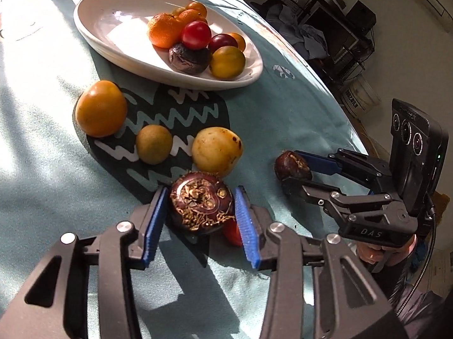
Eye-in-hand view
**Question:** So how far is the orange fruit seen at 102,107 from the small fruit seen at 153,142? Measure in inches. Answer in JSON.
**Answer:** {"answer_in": 1.6}

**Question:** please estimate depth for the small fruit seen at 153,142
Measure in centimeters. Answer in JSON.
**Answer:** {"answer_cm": 12.6}

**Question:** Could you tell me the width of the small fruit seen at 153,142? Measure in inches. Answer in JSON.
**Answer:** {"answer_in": 1.0}

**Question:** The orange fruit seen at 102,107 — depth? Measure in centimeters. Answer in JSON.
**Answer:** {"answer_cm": 11.4}

